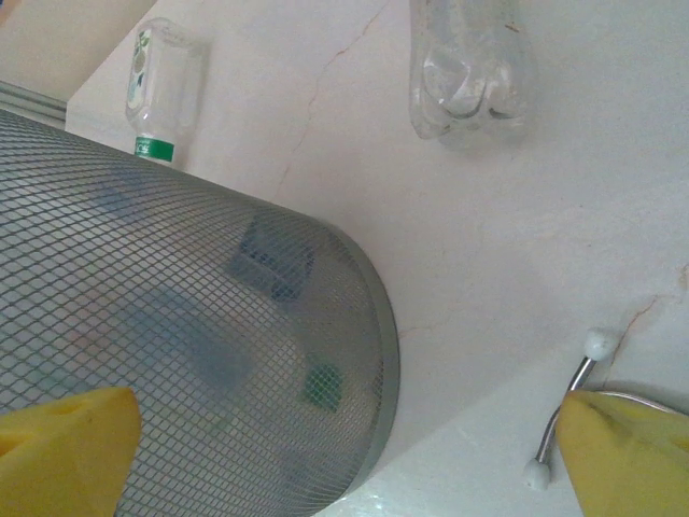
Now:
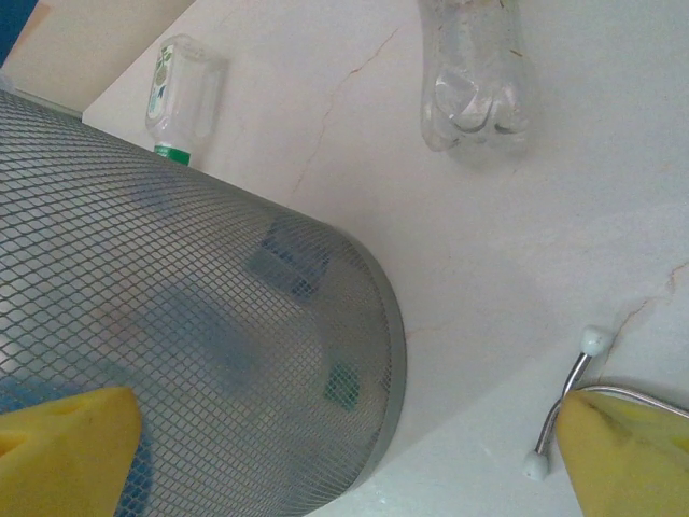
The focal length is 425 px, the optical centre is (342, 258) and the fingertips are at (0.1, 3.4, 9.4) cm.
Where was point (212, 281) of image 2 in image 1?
[191, 286]
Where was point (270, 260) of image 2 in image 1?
[250, 262]
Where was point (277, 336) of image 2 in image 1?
[259, 344]
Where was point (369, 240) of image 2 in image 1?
[359, 234]
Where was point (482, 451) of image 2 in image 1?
[481, 459]
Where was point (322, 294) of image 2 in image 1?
[306, 296]
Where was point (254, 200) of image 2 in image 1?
[233, 197]
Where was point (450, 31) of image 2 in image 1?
[439, 6]
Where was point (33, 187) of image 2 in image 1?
out of view
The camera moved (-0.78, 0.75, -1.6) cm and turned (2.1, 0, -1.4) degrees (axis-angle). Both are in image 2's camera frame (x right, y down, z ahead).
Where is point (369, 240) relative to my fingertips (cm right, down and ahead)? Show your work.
In image 1: (359, 234)
Lens distortion: small
With the camera's turn undone = (359, 234) rotated by (-2.1, 0, 1.4) degrees = (359, 250)
Parallax in x = 359 - 369 = -10 px
Pixels from centre = 359 - 342 = 17 px
Depth = (focal length × move right - pixels from centre × move ahead) / parallax = (425 × (-0.78) - 17 × (-1.6)) / (-10) = (-331.5 - (-27.2)) / (-10) = -304.3 / (-10) = 30.4 cm
Right of the camera = (x - centre x) × depth / focal length = (369 - 342) × 30.4 / 425 = 1.9 cm
Down from the camera = (y - centre y) × depth / focal length = (240 - 258) × 30.4 / 425 = -1.3 cm
From the fingertips = (right, down, depth) - fingertips = (1.9, -1.3, 30.4) - (0.1, 3.4, 9.4) = (1.8, -4.7, 21.0) cm
Would the fingertips close on that exact spot? no
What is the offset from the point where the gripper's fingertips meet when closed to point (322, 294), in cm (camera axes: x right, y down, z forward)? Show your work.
In image 1: (306, 296)
Lens distortion: small
With the camera's turn undone = (306, 296) rotated by (-2.1, 0, 1.4) degrees = (305, 311)
Parallax in x = 305 - 322 = -17 px
Pixels from centre = 305 - 342 = -37 px
Depth = (focal length × move right - pixels from centre × move ahead) / parallax = (425 × (-0.78) - (-37) × (-1.6)) / (-17) = (-331.5 - 59.2) / (-17) = -390.7 / (-17) = 23.0 cm
Right of the camera = (x - centre x) × depth / focal length = (322 - 342) × 23.0 / 425 = -1.1 cm
Down from the camera = (y - centre y) × depth / focal length = (294 - 258) × 23.0 / 425 = 1.9 cm
From the fingertips = (right, down, depth) - fingertips = (-1.1, 1.9, 23.0) - (0.1, 3.4, 9.4) = (-1.2, -1.5, 13.6) cm
Would the fingertips close on that exact spot? no
